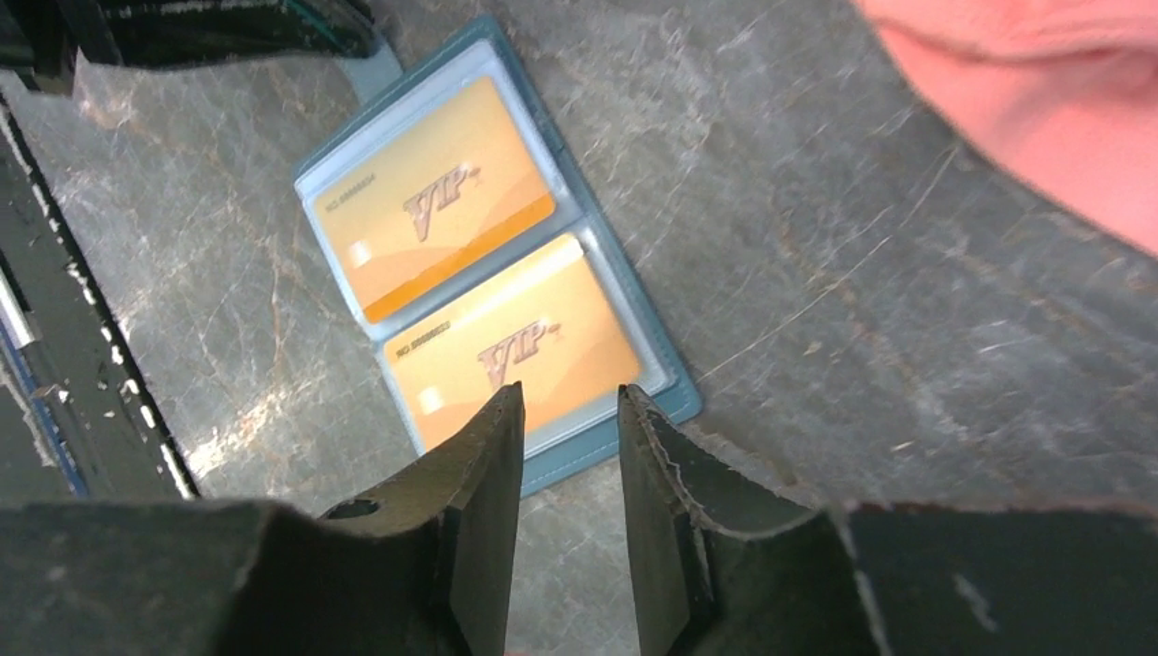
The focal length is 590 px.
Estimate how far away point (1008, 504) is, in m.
0.172
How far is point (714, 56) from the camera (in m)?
0.191
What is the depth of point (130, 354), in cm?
27.7
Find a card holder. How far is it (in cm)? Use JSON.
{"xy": [484, 274], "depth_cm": 20.7}
